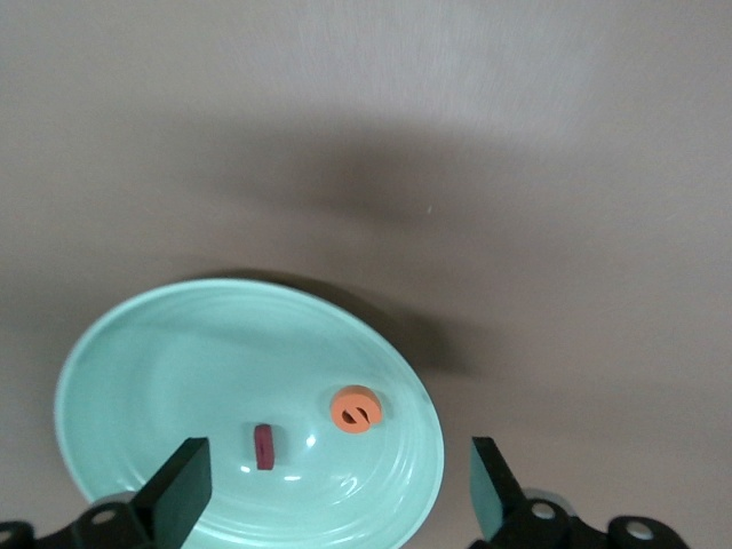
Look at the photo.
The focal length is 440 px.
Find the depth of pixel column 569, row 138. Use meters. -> I'd say 0.186 m.
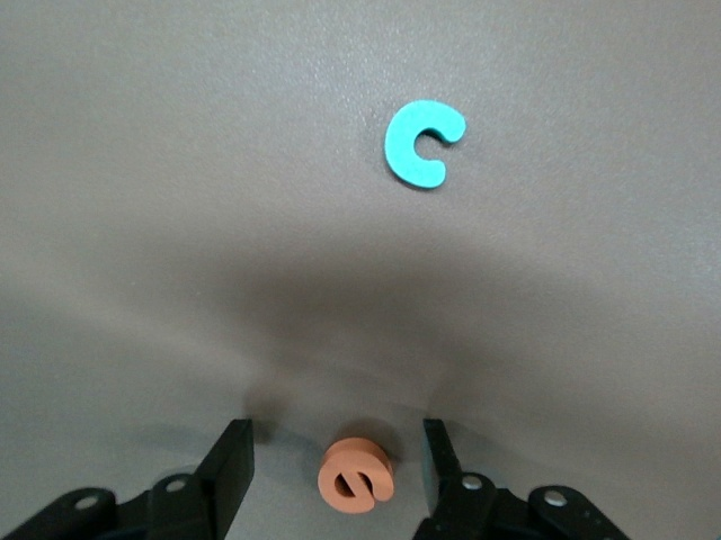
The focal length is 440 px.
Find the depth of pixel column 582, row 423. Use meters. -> I'd say 0.151 m.
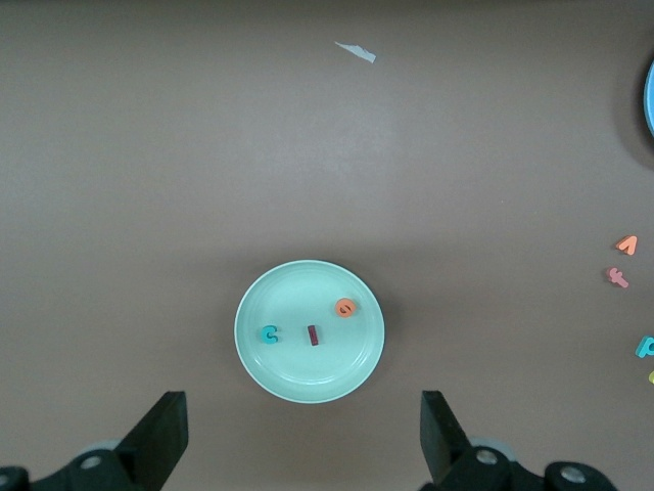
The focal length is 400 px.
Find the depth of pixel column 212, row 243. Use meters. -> I'd say 0.530 m.
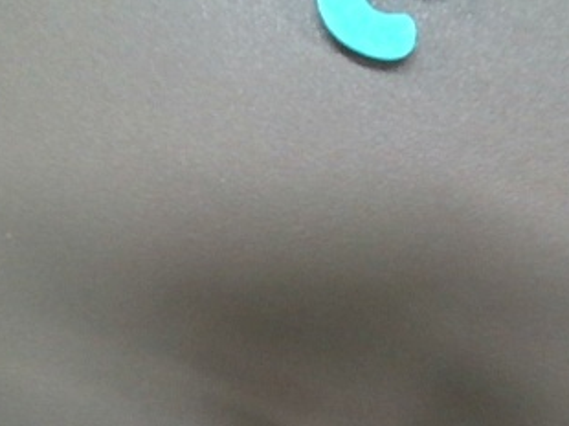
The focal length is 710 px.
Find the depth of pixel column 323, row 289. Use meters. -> I'd say 0.141 m.
